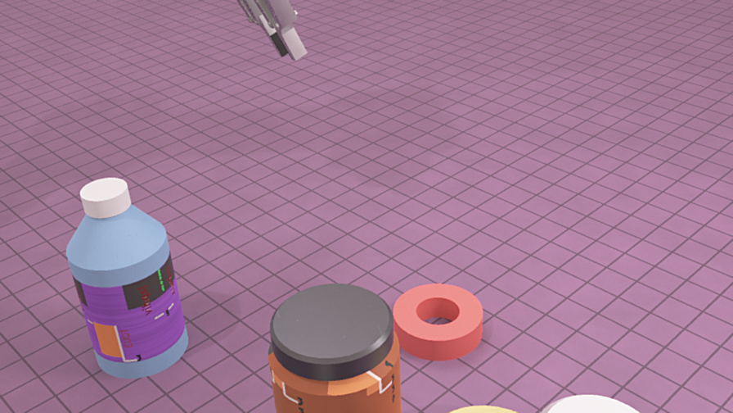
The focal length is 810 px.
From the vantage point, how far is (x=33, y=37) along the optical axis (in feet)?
3.975

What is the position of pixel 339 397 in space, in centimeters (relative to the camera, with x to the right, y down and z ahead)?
(-1.3, 9.4, 39.9)

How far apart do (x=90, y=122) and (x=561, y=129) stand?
0.537 m

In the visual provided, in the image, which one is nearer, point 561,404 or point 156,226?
point 561,404

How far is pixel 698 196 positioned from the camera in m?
0.747

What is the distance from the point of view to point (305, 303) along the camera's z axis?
42.8cm

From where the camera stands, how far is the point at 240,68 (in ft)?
3.502

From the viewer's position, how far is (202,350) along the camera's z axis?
597mm

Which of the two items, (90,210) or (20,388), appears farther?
(20,388)

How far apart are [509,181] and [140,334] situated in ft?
1.274

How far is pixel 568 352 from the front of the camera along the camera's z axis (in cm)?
57.7

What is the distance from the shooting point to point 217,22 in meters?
1.231

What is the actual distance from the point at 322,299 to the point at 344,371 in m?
0.049

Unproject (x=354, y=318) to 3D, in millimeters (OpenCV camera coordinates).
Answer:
(-6, 57, 416)

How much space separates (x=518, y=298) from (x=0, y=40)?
93.2 centimetres

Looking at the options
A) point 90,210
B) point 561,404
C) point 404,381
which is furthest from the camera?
point 404,381

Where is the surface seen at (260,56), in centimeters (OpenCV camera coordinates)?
(-14.4, -20.4, 110.2)

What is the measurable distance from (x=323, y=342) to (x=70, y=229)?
0.431m

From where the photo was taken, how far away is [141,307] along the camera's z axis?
1.797 feet

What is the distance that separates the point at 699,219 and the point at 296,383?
458 mm

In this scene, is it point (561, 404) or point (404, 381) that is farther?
point (404, 381)

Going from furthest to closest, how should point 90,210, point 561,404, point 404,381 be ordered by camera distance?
point 404,381, point 90,210, point 561,404

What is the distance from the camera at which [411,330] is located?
57.6 cm
